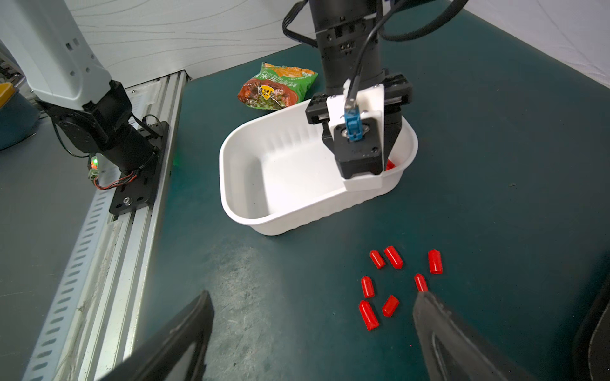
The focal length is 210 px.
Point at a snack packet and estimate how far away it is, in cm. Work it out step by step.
Pixel: (276, 89)
Edge pixels: (245, 83), (306, 92)
Size in pixels = sqrt((306 - 245)^2 + (92 - 83)^2) = 62 px
Real size: about 11.7 cm
Distance from the camera = focal length * real size / size in pixels = 210 * 11.7 / 62 = 39.6 cm
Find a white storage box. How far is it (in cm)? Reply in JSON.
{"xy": [282, 188], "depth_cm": 33.9}
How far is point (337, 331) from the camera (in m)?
0.23
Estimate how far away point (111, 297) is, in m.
0.28
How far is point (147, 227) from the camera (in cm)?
33.8
